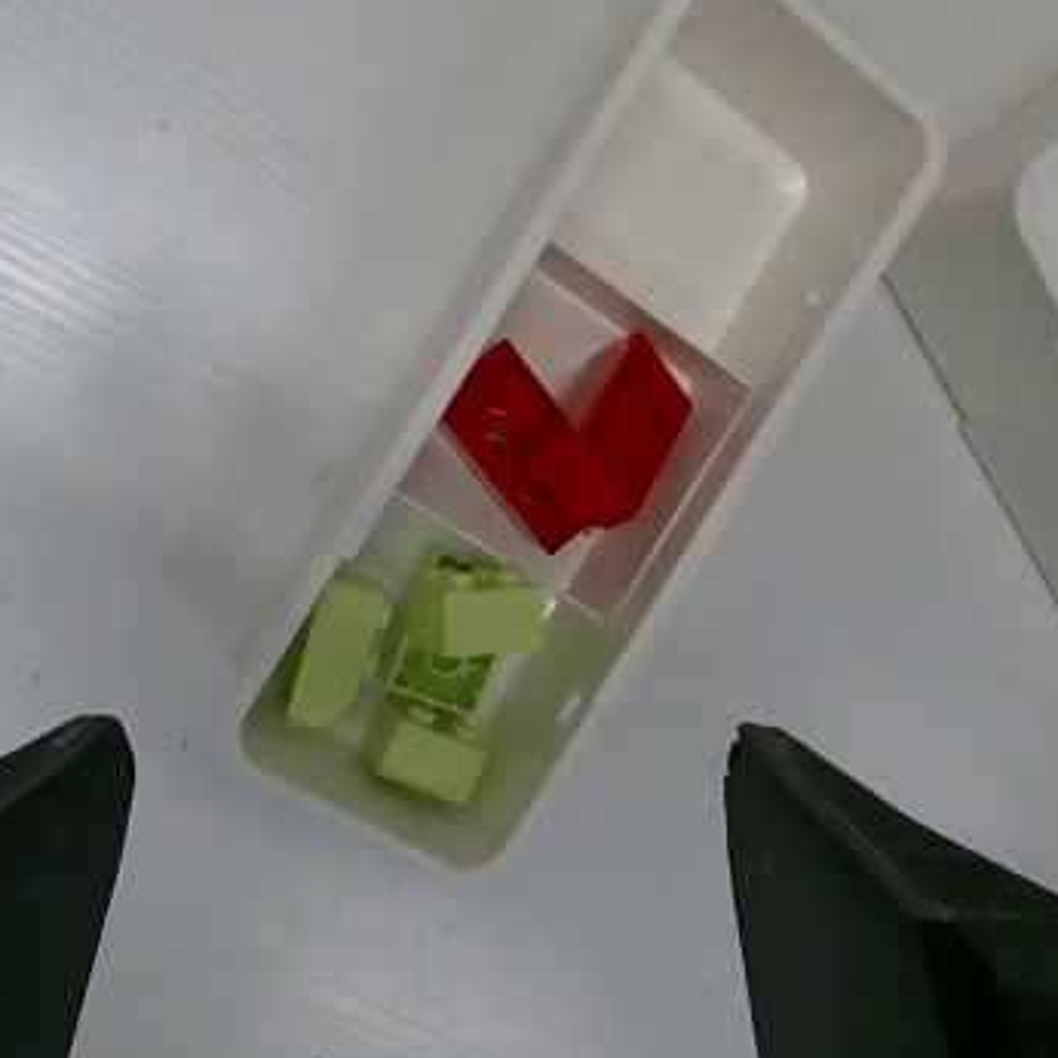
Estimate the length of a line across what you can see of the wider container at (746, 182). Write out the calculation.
True span ~ 26.5 cm
Opposite edges: (335, 812), (833, 27)
Span in pixels = sqrt((833 - 335)**2 + (812 - 27)**2) = 930 px
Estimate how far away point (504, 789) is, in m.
0.383
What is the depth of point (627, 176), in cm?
38.8
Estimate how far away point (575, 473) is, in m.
0.350
